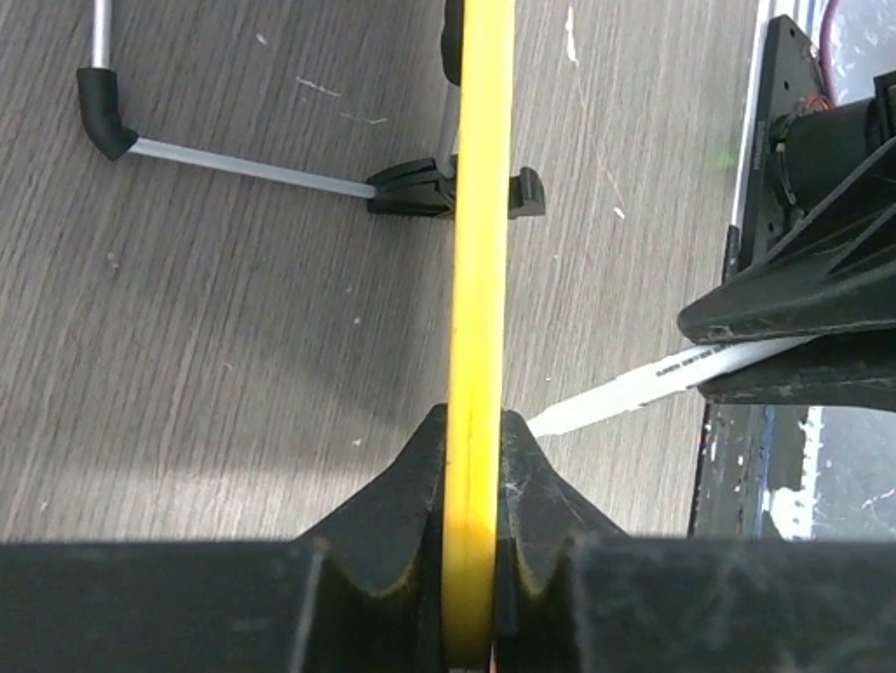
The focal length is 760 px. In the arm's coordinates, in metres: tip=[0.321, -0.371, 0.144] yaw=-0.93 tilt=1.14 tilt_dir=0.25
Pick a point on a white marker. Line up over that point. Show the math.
White marker: at (691, 367)
Spot straight below the gripper: (233, 425)
Error right in the image ≈ 0.070 m
Error up in the image ≈ 0.014 m
Image right, in the arm's axes = (cos(yaw), sin(yaw)) = (cos(-0.93), sin(-0.93)) = (0.598, -0.802)
Image up, in the arm's axes = (-sin(yaw), cos(yaw)) = (0.802, 0.598)
Move = error right × image right + error up × image up = 0.070 × (0.598, -0.802) + 0.014 × (0.802, 0.598) = (0.053, -0.048) m
New position = tip + move = (0.321, -0.371) + (0.053, -0.048) = (0.374, -0.419) m
Length of the move = √(0.053² + (-0.048)²) = 0.072 m
Lined up to begin with (within 0.02 m)? 0.072 ≥ 0.02, so no
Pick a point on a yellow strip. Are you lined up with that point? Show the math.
Yellow strip: at (475, 379)
Spot straight below the gripper: (233, 425)
Error right in the image ≈ -0.039 m, after correcting for the viewing angle (in raw pixels, the point is right of the landing spot)
Error up in the image ≈ 0.004 m
Image right, in the arm's axes = (cos(yaw), sin(yaw)) = (cos(-0.93), sin(-0.93)) = (0.598, -0.802)
Image up, in the arm's axes = (-sin(yaw), cos(yaw)) = (0.802, 0.598)
Move = error right × image right + error up × image up = -0.039 × (0.598, -0.802) + 0.004 × (0.802, 0.598) = (-0.020, 0.034) m
New position = tip + move = (0.321, -0.371) + (-0.020, 0.034) = (0.301, -0.337) m
Length of the move = √((-0.020)² + 0.034²) = 0.039 m
Lined up (within 0.02 m)? 0.039 ≥ 0.02, so no
